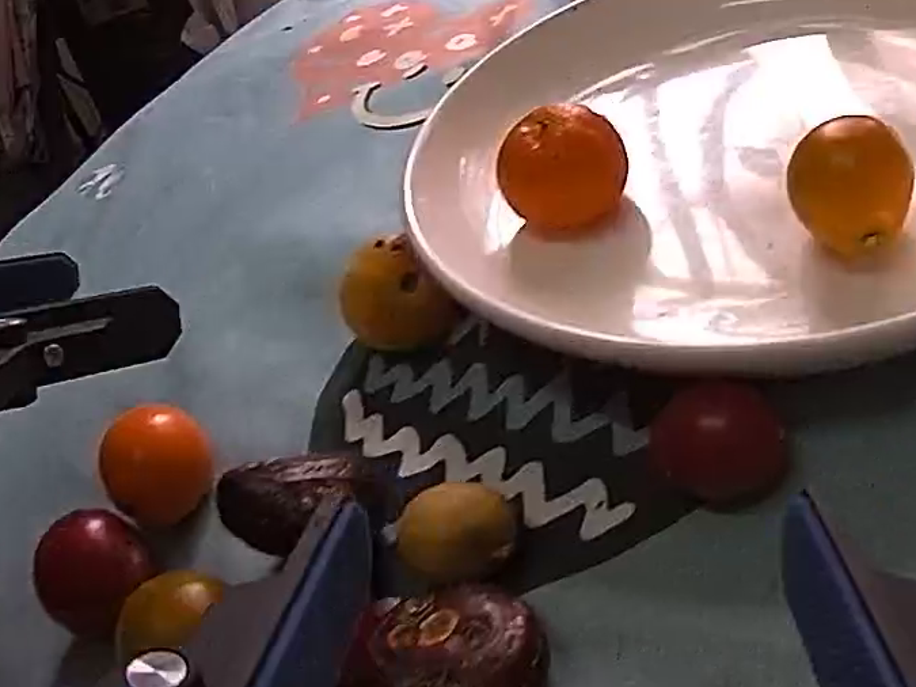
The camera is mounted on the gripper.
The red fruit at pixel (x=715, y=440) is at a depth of 185 mm.
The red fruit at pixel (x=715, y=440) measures 32 mm across.
